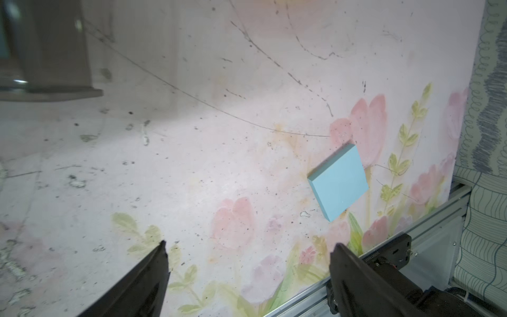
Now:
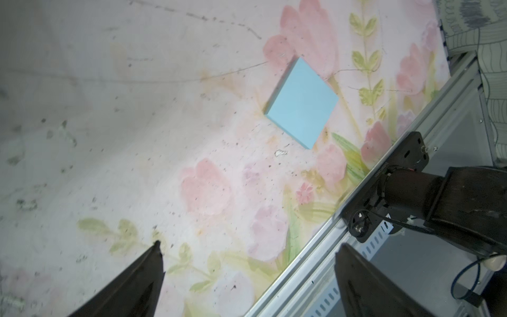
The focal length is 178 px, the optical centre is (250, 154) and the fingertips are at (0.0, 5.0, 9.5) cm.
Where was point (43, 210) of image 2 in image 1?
[89, 192]
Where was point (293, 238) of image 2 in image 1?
[282, 290]
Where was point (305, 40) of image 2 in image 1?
[363, 131]
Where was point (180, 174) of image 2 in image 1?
[220, 203]
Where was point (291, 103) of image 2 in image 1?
[333, 179]
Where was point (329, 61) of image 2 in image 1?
[372, 154]
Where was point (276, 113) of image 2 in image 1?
[319, 182]
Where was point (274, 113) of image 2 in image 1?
[317, 182]
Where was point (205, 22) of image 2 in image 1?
[298, 85]
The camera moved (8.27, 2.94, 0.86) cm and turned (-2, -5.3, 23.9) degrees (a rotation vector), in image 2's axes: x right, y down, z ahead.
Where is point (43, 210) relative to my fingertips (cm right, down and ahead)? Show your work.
Same point in image 1: (89, 192)
Lens distortion: small
Corrected for the turn = (89, 192) rotated by (2, 5.3, -23.9) degrees = (143, 237)
Parallax in x = 143 - 43 = 100 px
Pixels from centre = 143 - 250 = -107 px
Depth = (focal length × move right - pixels from centre × move ahead) / parallax = (178 × 8.27 - (-107) × 0.86) / 100 = (1472.06 - (-92.02)) / 100 = 1564.08 / 100 = 15.6 cm
Right of the camera ≈ -18.2 cm
Down from the camera ≈ 4.6 cm
Offset = (right, down, depth) - fingertips = (-18.2, 4.6, 15.6) - (0.0, 5.0, 9.5) = (-18.2, -0.4, 6.1) cm
Between the fingers? no
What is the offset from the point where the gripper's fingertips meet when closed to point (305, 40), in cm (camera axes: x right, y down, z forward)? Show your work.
Same point in image 1: (363, 131)
Lens distortion: small
Corrected for the turn = (363, 131) rotated by (2, 5.3, -23.9) degrees = (366, 72)
Parallax in x = 366 - 305 = 61 px
Pixels from centre = 366 - 250 = 116 px
Depth = (focal length × move right - pixels from centre × move ahead) / parallax = (178 × 8.27 - 116 × 0.86) / 61 = (1472.06 - 99.76) / 61 = 1372.3 / 61 = 22.5 cm
Right of the camera ≈ 7.0 cm
Down from the camera ≈ -13.4 cm
Offset = (right, down, depth) - fingertips = (7.0, -13.4, 22.5) - (0.0, 5.0, 9.5) = (7.0, -18.4, 13.0) cm
Between the fingers? no
